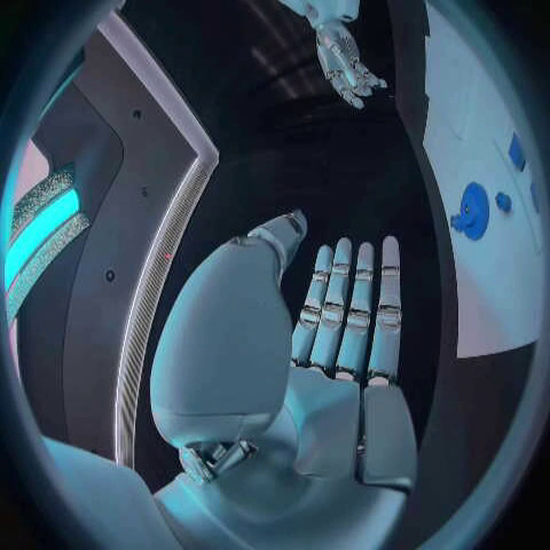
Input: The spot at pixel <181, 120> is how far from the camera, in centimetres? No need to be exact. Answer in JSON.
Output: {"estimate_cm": 105}
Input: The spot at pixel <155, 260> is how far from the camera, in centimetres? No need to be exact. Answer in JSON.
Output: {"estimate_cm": 109}
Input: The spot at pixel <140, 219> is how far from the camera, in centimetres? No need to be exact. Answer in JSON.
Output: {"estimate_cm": 99}
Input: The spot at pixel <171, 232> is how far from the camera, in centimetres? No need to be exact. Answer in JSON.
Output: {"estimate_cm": 119}
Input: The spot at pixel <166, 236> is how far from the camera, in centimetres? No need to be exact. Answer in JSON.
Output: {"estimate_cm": 116}
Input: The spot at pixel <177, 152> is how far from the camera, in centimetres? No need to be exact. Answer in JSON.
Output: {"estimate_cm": 112}
